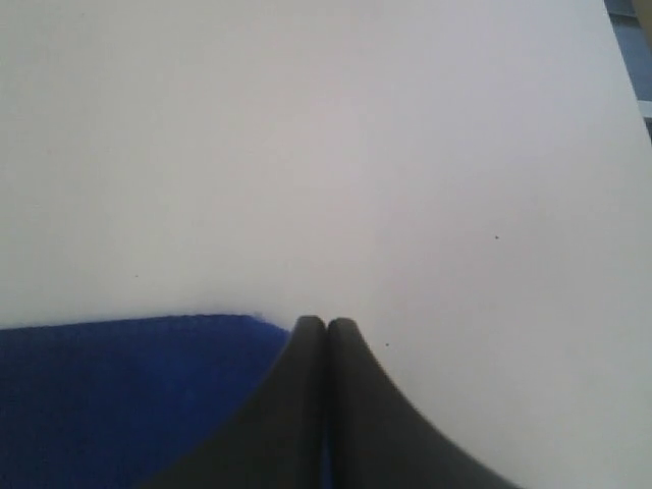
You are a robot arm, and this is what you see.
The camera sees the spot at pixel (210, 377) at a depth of 176mm.
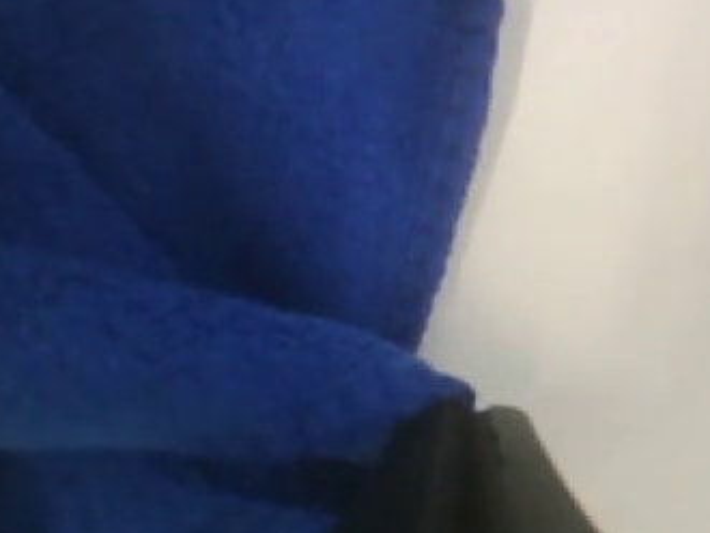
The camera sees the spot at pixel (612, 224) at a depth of 134mm.
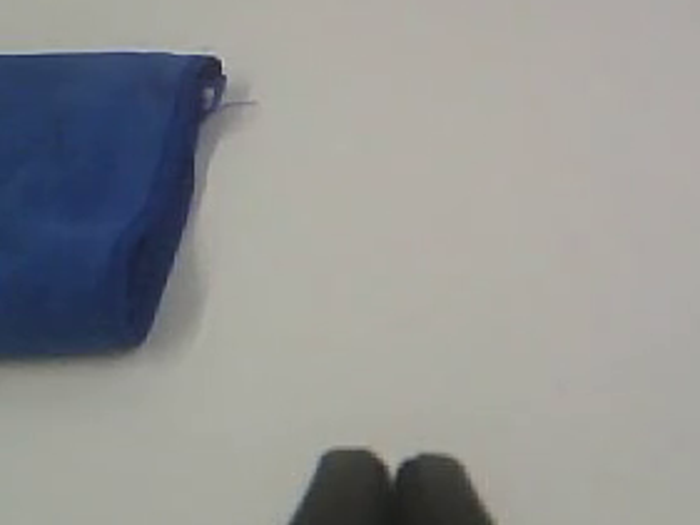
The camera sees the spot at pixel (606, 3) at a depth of 545mm.
